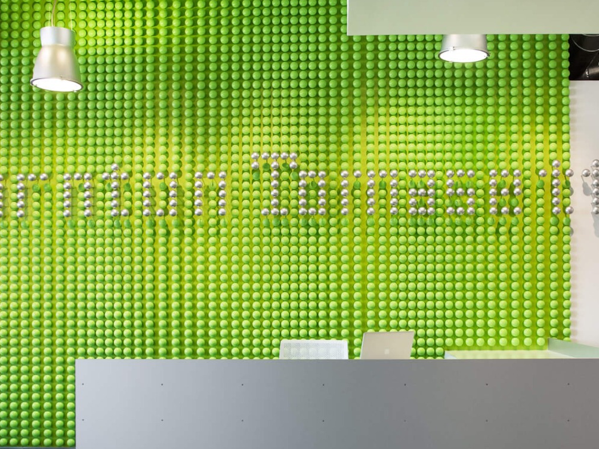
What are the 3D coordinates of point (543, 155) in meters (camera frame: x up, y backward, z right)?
(0.62, -6.07, 2.21)

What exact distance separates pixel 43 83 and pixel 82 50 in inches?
46.3

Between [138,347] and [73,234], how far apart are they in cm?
121

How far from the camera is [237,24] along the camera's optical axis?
628cm

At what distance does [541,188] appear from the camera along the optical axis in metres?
6.06

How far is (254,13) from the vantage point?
6.28m

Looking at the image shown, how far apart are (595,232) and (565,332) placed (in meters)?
0.94

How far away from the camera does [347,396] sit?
4.20m

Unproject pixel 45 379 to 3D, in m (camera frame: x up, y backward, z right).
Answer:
(-1.42, -6.13, -2.32)

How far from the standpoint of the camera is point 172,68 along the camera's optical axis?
6.29m

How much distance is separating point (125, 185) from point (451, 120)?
120 inches

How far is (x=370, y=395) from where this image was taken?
420 centimetres

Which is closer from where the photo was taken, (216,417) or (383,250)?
(216,417)

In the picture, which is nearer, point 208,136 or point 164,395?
point 164,395

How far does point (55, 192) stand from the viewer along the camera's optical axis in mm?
6272

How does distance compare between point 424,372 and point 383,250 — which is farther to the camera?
point 383,250

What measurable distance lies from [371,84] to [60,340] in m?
3.70

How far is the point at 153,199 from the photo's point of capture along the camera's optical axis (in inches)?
243

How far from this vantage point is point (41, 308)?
6.19 metres

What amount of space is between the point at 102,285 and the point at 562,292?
416cm

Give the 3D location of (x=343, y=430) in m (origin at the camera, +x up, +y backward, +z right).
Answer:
(-1.30, -4.19, 0.28)
